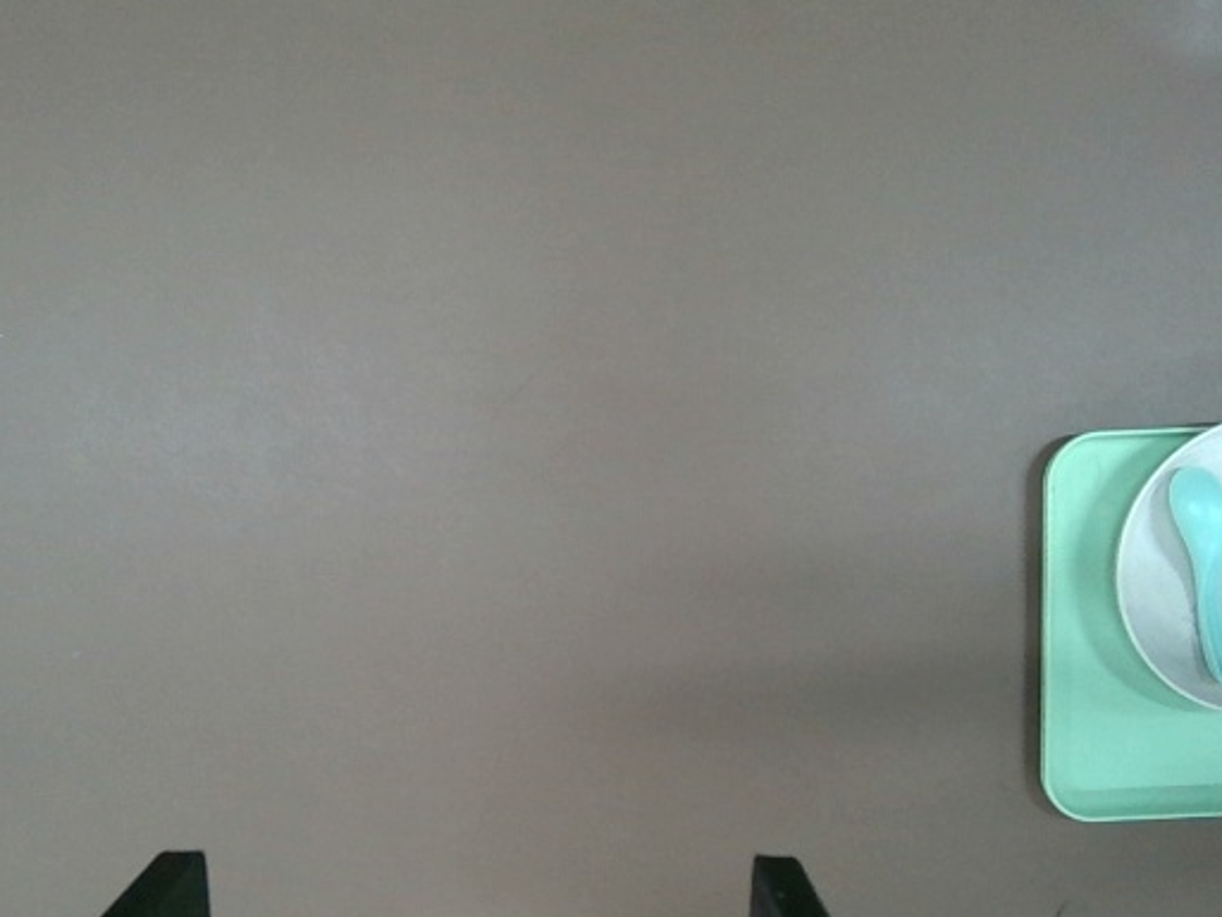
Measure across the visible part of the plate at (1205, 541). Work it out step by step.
Physical span ≈ 17.9 cm
Opposite edges: (1205, 433), (1205, 703)
Apparent span = 703 - 433 = 270 px
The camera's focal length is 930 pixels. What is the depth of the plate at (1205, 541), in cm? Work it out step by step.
Distance from the camera = focal length · physical span / apparent span = 930 · 17.9 / 270 = 61.7 cm
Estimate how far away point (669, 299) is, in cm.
60.7
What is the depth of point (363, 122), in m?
0.596
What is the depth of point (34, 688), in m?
0.627
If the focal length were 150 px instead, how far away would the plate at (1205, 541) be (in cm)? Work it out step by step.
Distance from the camera = focal length · physical span / apparent span = 150 · 17.9 / 270 = 9.9 cm
